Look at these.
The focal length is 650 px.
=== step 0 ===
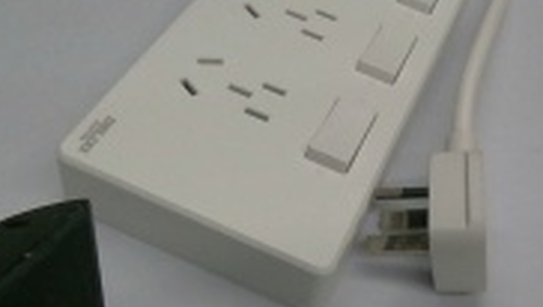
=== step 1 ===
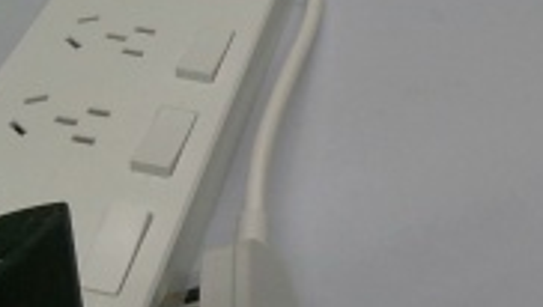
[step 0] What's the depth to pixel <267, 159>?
about 19.4 centimeters
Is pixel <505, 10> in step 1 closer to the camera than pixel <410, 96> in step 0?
no
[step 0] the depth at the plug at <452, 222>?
about 17.4 centimeters
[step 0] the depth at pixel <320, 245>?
about 17.6 centimeters
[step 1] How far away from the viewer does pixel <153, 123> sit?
about 22.9 centimeters
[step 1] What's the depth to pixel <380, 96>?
about 26.7 centimeters
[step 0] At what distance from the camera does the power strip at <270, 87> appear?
about 21.3 centimeters
